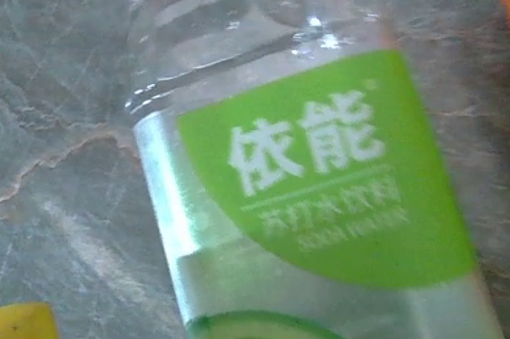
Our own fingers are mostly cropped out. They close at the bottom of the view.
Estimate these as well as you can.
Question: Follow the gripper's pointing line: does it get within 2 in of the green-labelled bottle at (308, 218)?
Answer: Yep

